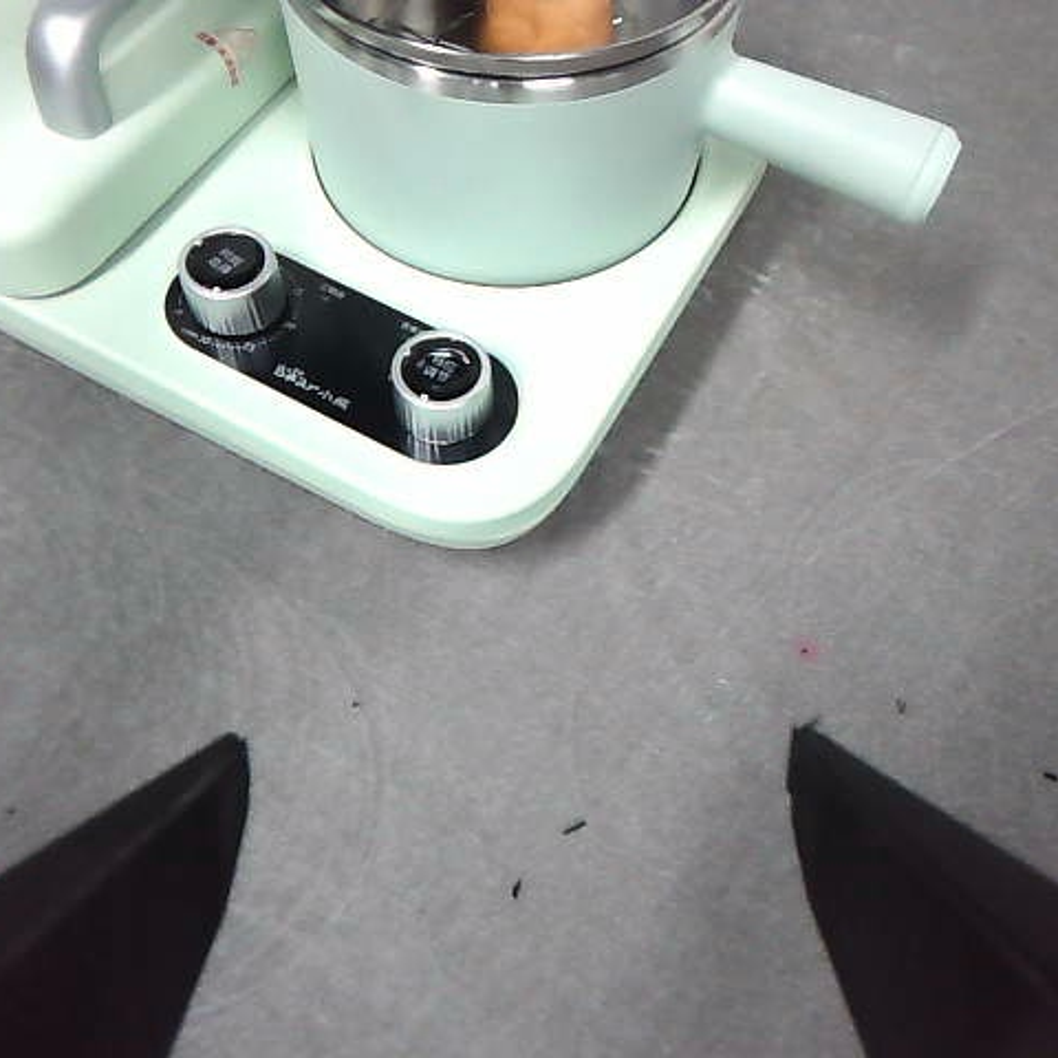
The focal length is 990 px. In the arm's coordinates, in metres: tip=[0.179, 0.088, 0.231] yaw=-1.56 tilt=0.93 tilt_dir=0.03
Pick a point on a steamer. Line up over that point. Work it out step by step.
Steamer: pixel (514, 166)
Spot straight below the gripper: (529, 993)
Offset right in the picture ≈ -0.006 m
Offset up in the picture ≈ 0.223 m
Picture right, in the arm's axes = (cos(yaw), sin(yaw)) = (cos(-1.56), sin(-1.56)) = (0.011, -1.000)
Picture up, in the arm's axes = (-sin(yaw), cos(yaw)) = (1.000, 0.011)
Move = offset right × picture right + offset up × picture up = -0.006 × (0.011, -1.000) + 0.223 × (1.000, 0.011) = (0.223, 0.008) m
Target = tip + move = (0.179, 0.088) + (0.223, 0.008) = (0.402, 0.096) m
Distance to move = √(0.223² + 0.008²) = 0.223 m
Lined up before the move (within 0.02 m)? 0.223 ≥ 0.02, so no
